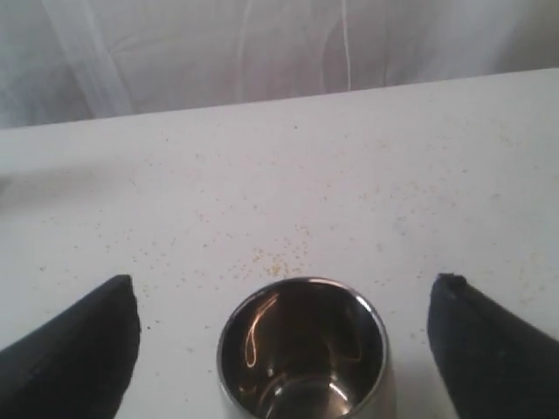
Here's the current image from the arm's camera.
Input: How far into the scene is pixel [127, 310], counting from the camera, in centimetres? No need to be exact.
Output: 11 centimetres
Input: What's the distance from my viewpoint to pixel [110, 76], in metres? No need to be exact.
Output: 0.63 metres
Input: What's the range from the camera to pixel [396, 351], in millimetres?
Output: 247 millimetres
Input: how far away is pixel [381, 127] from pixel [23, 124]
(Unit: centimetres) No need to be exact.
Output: 57 centimetres
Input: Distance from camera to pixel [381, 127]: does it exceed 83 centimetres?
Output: No
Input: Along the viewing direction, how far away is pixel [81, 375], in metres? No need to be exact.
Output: 0.09 metres
